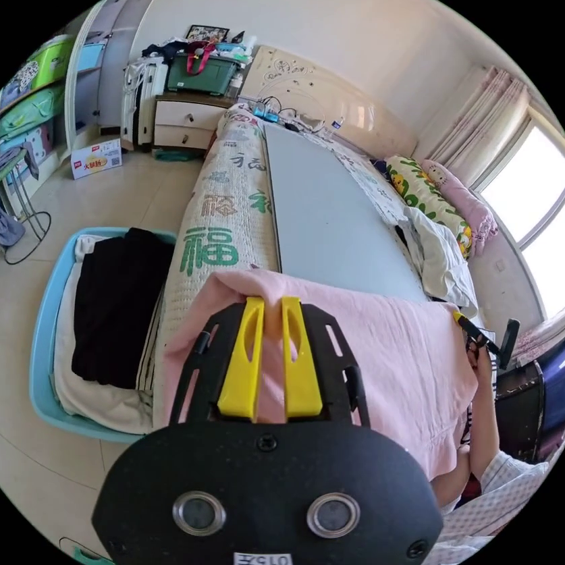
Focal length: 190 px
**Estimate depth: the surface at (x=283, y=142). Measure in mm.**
843 mm

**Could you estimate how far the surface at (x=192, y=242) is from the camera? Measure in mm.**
332 mm

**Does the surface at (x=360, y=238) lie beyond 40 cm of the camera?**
yes

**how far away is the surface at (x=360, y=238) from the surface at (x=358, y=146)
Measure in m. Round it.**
2.15 m

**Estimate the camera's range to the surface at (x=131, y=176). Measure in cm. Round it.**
103 cm

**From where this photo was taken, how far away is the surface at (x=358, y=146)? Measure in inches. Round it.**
74 in

